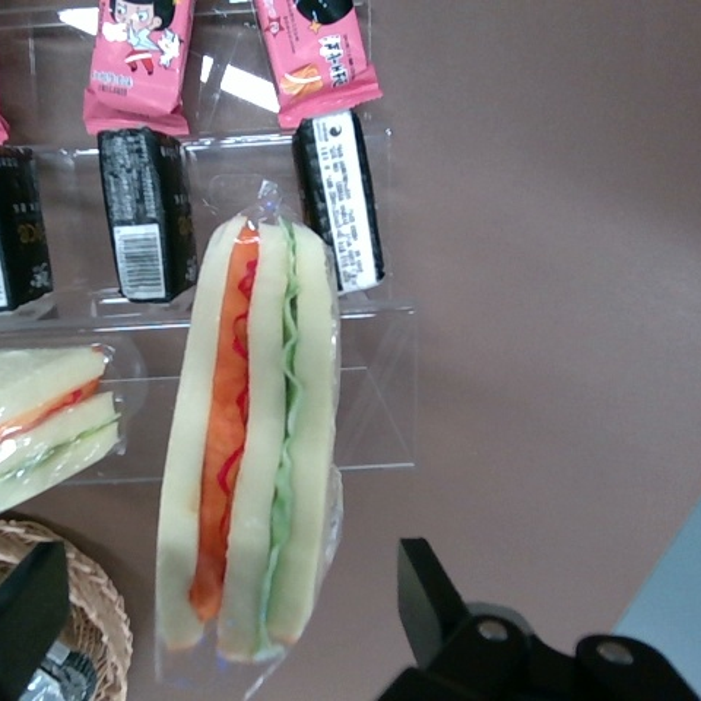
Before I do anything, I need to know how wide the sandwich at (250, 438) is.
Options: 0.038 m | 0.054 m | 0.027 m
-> 0.054 m
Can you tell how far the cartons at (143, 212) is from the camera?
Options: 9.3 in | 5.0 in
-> 9.3 in
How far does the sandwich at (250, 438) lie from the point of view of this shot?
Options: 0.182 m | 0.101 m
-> 0.182 m
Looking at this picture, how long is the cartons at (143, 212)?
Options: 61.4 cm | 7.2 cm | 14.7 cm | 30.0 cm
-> 7.2 cm
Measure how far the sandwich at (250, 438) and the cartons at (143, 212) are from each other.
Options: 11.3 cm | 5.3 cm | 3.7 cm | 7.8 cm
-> 11.3 cm
